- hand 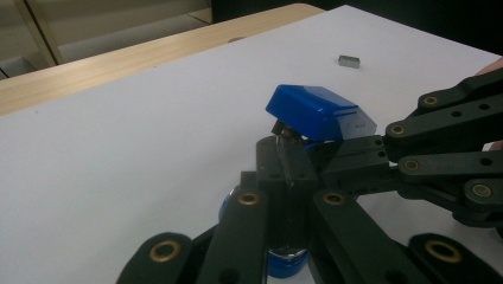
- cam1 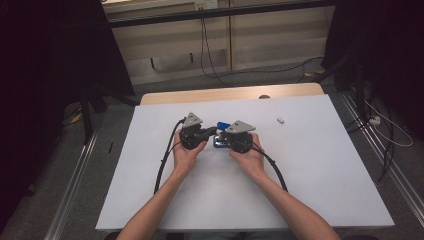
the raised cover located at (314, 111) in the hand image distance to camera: 10 centimeters.
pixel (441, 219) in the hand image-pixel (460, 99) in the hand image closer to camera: Pixel (460, 99) in the hand image.
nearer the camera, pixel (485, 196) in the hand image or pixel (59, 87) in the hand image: Pixel (485, 196) in the hand image.
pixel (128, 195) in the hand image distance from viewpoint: 16 centimeters.
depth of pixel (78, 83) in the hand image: 27 centimeters.
